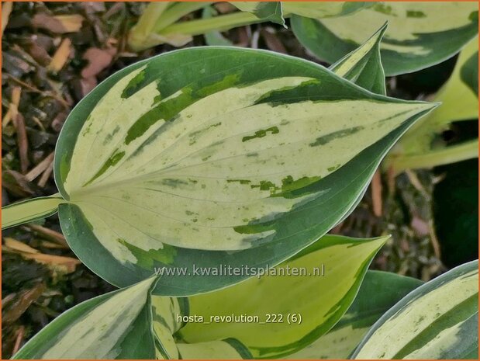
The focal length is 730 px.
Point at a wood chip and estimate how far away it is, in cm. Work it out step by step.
Position in the image: (43, 257)
Edge pixels: (3, 244), (76, 267)
Span in the image = √((76 - 3)² + (267 - 244)²) = 77 px
True span ≈ 3.4 cm
Depth = focal length · true span / span in the image = 730 · 3.4 / 77 = 32.2 cm
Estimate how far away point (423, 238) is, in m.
0.359
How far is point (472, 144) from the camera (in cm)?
35.0
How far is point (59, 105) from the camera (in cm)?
32.4
